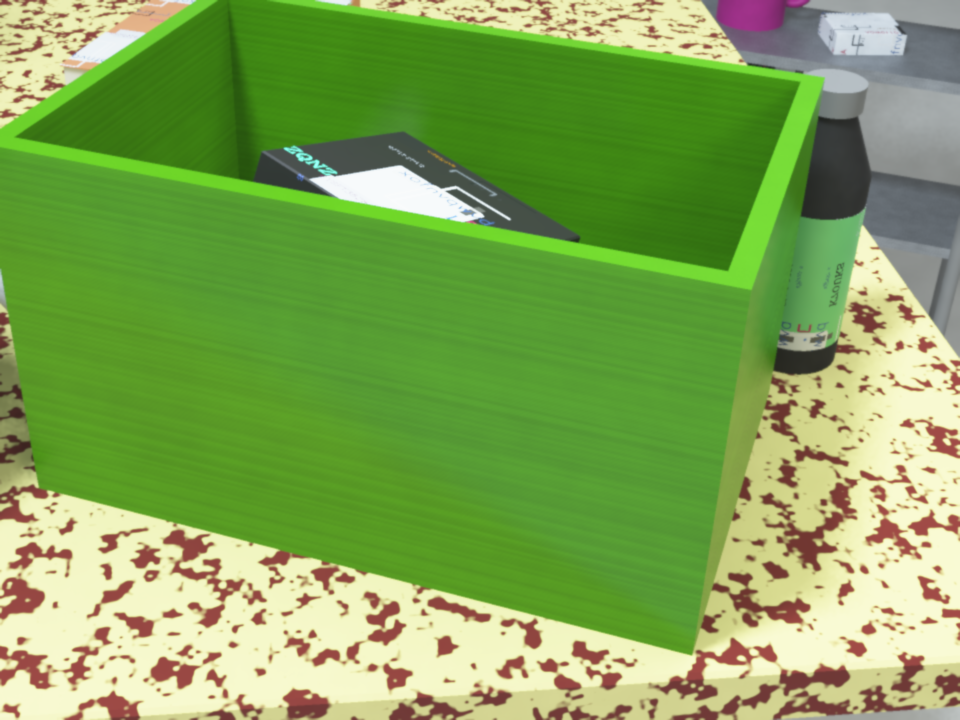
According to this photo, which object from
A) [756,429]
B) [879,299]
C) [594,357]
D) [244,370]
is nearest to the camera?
[594,357]

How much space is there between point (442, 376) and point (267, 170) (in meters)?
0.135

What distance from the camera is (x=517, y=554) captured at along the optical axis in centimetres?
56.9

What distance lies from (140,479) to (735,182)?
11.91 inches

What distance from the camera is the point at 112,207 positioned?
54.3cm

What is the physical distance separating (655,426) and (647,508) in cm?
3.8

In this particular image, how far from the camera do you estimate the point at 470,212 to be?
0.621 meters

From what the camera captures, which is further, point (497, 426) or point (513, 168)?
point (513, 168)

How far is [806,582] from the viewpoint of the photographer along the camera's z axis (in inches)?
23.86

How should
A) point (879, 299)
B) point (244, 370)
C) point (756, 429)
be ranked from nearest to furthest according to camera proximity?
point (244, 370)
point (756, 429)
point (879, 299)

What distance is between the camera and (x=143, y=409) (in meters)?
0.594

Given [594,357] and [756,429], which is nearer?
[594,357]

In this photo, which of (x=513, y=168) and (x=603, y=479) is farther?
(x=513, y=168)

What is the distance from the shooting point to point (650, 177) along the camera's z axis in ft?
2.216

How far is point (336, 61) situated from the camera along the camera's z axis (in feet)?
2.288

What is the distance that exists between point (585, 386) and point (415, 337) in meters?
0.066

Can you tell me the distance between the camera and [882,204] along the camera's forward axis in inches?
71.65

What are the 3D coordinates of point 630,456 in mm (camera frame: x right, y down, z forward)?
(56, 36, 526)

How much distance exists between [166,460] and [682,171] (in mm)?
272

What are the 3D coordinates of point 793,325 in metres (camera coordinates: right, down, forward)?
(0.160, -0.018, 0.724)

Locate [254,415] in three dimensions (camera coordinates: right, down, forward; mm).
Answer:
(-91, 23, 576)

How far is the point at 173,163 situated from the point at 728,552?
31.7 centimetres

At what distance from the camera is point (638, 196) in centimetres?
68.3
